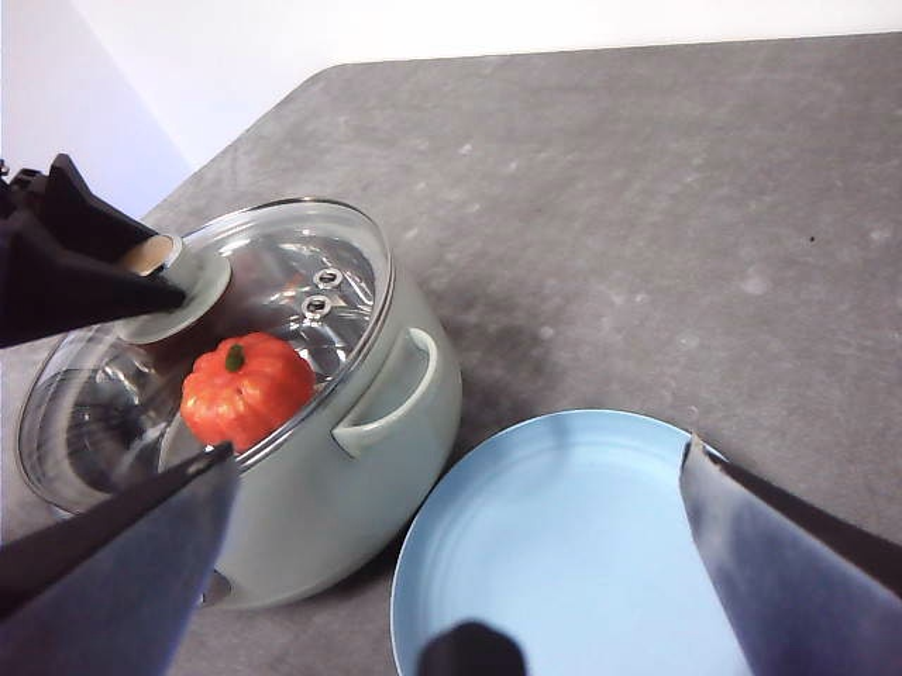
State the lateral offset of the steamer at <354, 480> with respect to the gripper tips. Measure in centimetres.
Left 5.6cm
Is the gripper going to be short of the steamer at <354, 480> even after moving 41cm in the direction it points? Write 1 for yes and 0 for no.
0
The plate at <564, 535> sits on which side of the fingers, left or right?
Right
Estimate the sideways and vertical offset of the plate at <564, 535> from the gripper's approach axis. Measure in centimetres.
Right 5.8cm; down 16.4cm
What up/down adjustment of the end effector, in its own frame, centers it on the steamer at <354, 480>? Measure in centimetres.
Down 11.8cm
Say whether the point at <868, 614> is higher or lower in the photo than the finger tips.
Lower
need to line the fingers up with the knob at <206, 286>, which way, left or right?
Left
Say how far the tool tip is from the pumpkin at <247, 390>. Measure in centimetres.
28.5cm
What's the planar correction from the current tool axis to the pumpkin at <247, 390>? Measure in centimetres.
Left 13.0cm; down 9.8cm
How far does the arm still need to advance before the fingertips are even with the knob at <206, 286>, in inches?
9.2in
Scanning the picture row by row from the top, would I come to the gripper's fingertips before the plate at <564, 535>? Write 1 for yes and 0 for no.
1
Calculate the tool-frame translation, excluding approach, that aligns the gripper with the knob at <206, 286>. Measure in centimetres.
Left 14.5cm; down 3.2cm
